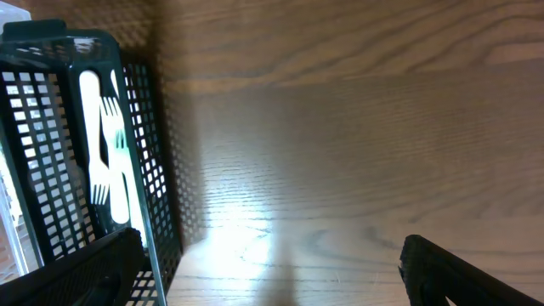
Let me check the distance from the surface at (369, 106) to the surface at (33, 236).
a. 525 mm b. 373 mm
b. 373 mm

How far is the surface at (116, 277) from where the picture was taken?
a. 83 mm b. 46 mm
a. 83 mm

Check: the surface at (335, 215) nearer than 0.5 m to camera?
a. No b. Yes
b. Yes

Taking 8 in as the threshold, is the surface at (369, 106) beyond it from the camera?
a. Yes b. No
a. Yes

